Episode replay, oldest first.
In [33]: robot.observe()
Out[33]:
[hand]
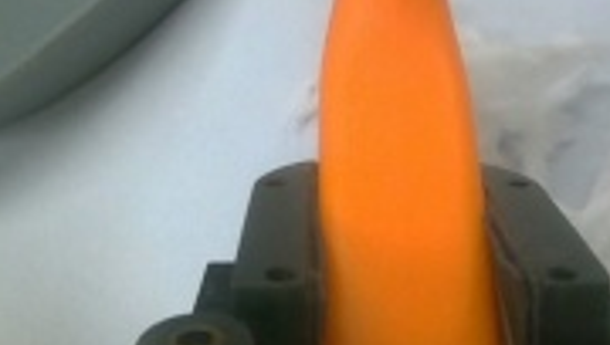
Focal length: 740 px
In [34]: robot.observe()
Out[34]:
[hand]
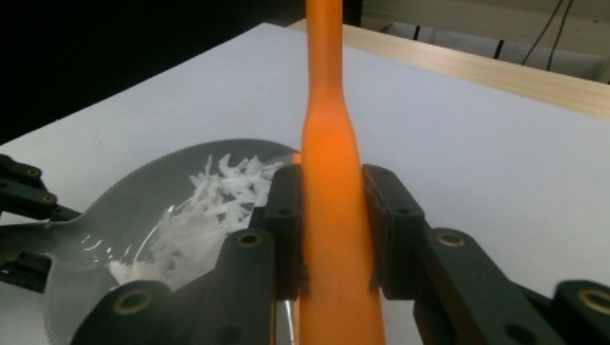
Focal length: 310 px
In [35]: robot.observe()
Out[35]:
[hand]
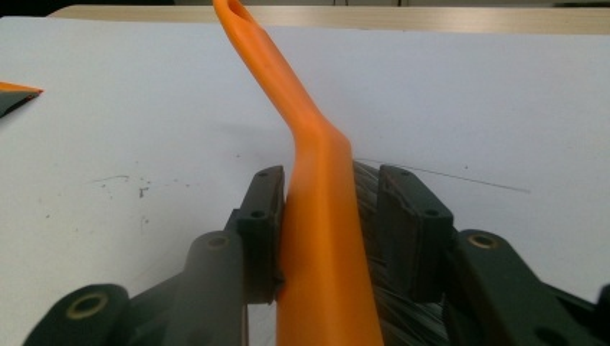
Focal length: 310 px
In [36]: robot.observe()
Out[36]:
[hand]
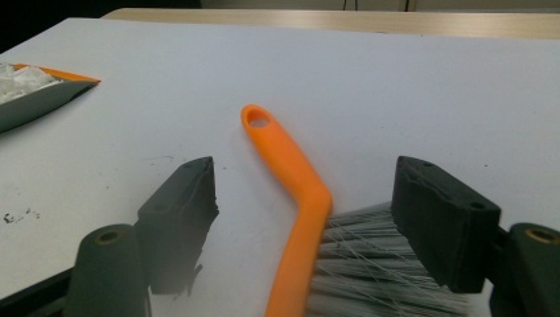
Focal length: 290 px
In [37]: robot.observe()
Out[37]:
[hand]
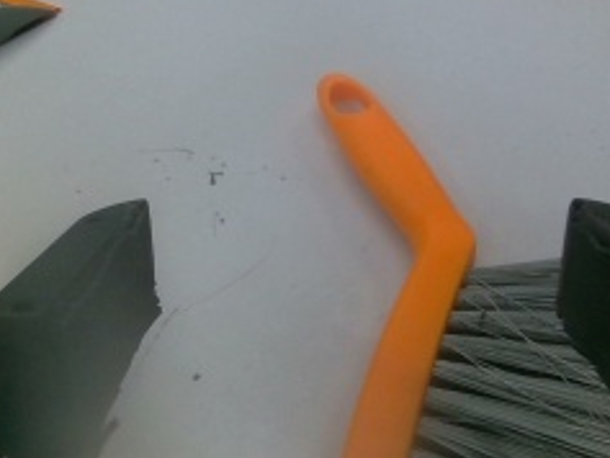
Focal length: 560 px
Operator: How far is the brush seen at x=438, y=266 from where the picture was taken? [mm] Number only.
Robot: 166
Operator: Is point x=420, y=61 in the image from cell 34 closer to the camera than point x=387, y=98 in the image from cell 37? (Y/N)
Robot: N
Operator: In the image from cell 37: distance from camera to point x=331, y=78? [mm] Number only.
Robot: 249
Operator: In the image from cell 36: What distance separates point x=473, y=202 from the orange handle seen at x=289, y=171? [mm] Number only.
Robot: 116
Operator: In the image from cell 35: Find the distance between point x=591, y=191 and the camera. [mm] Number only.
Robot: 155
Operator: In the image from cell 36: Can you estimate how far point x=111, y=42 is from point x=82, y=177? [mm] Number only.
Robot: 270
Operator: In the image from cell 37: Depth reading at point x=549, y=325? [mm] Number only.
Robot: 153
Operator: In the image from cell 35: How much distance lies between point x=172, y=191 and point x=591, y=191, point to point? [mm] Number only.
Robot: 228
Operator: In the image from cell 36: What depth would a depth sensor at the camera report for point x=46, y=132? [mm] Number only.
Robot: 271
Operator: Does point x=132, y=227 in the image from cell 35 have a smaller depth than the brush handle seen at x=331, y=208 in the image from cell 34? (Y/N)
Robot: N
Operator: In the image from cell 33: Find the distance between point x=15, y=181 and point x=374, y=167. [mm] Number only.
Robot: 185
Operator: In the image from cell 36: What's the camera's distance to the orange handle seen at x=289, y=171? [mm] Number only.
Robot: 177
